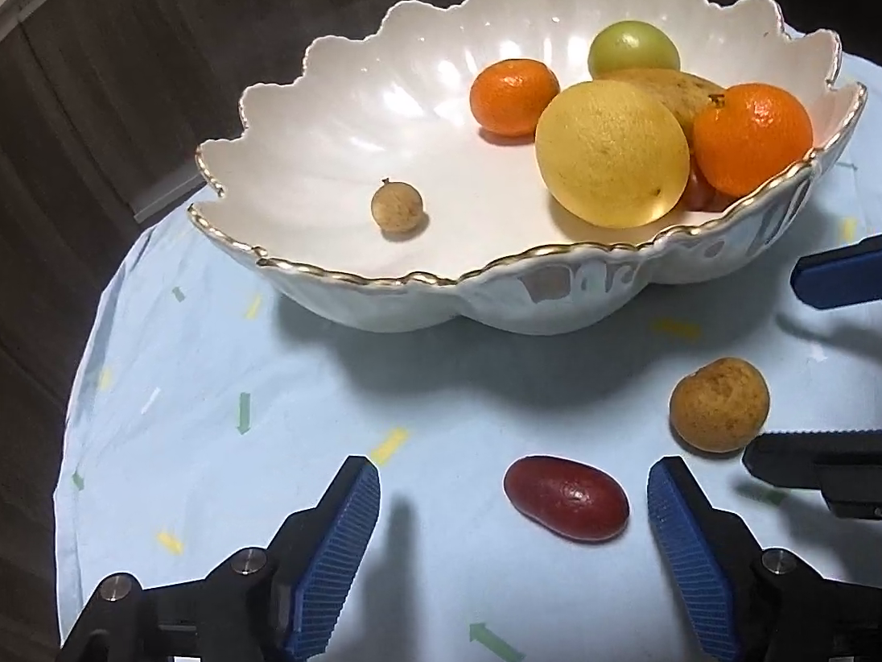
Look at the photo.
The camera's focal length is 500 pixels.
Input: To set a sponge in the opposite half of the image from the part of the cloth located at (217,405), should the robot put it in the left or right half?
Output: right
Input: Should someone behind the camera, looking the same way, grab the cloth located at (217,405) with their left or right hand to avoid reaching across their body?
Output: left
